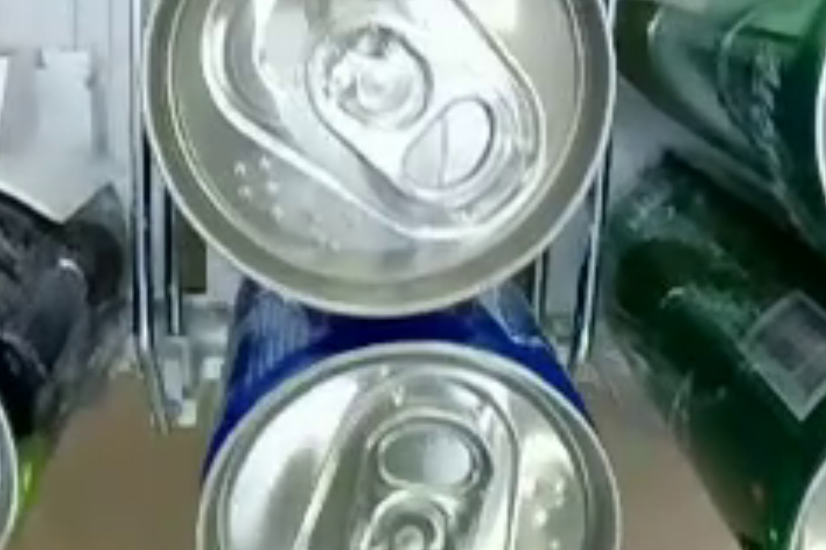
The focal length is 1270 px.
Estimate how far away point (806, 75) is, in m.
0.135
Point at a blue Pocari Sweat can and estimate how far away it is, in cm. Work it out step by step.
Position in the image: (407, 527)
Opposite edges: (201, 501), (618, 512)
Size in pixels = √((618 − 201)² + (512 − 501)²) = 417 px
True size ≈ 5.0 cm
Depth = focal length × true size ÷ size in pixels = 1270 × 5.0 ÷ 417 = 15.2 cm
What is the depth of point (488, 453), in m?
0.147
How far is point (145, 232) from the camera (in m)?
0.273
